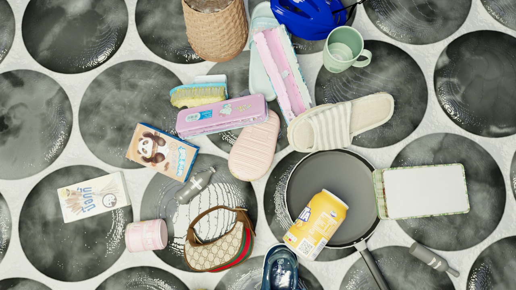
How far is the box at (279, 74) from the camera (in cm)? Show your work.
Opposite edges: (266, 29), (299, 114)
Real span across the line of sight ~ 20.1 cm
Span in pixels = sqrt((299 - 266)**2 + (114 - 29)**2) = 91 px
Focal length ~ 370 px
Distance = focal length * real span / span in pixels = 370 * 20.1 / 91 = 81.7 cm
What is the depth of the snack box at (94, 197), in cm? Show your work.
Opposite edges: (60, 206), (126, 187)
Real span across the line of sight ~ 15.9 cm
Span in pixels = sqrt((126 - 60)**2 + (206 - 187)**2) = 69 px
Distance = focal length * real span / span in pixels = 370 * 15.9 / 69 = 85.3 cm
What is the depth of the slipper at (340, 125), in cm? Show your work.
Opposite edges: (287, 136), (393, 112)
Real span across the line of sight ~ 24.2 cm
Span in pixels = sqrt((393 - 287)**2 + (136 - 112)**2) = 109 px
Distance = focal length * real span / span in pixels = 370 * 24.2 / 109 = 82.1 cm
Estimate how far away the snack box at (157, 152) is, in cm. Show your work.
Opposite edges: (131, 138), (192, 165)
Real span across the line of sight ~ 15.5 cm
Span in pixels = sqrt((192 - 131)**2 + (165 - 138)**2) = 67 px
Distance = focal length * real span / span in pixels = 370 * 15.5 / 67 = 85.6 cm
